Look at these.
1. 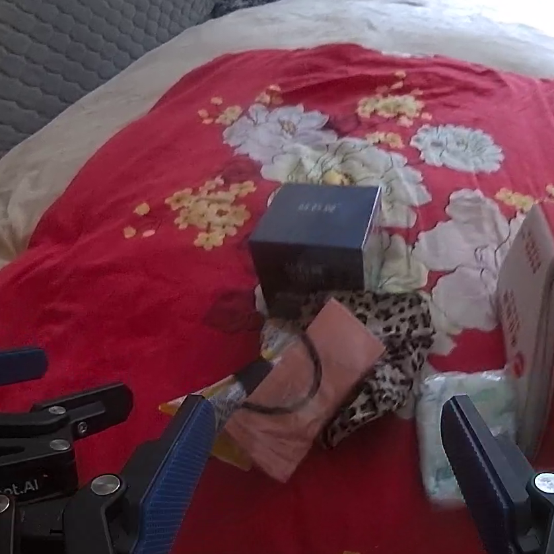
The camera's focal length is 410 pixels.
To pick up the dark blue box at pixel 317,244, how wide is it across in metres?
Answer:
roughly 0.073 meters
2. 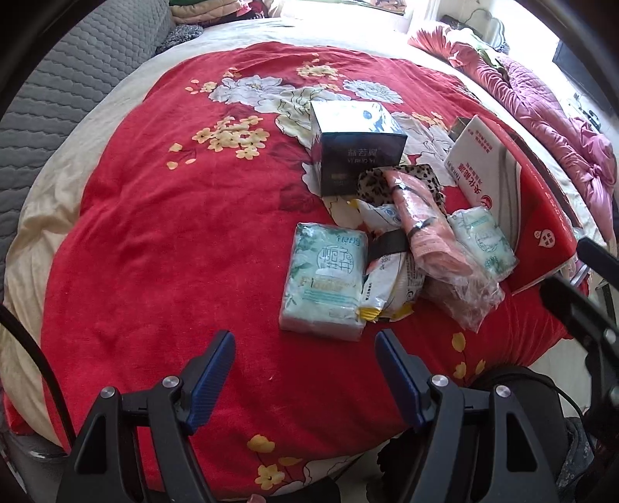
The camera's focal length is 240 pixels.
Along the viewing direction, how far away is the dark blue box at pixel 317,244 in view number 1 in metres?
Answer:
roughly 0.242 meters
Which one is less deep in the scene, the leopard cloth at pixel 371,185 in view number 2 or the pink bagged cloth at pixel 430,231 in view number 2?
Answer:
the pink bagged cloth
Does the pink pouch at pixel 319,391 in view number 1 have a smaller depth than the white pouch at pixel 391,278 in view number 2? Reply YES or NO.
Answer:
NO
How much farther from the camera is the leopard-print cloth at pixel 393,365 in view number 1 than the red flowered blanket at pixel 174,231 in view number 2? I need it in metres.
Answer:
0.055 meters
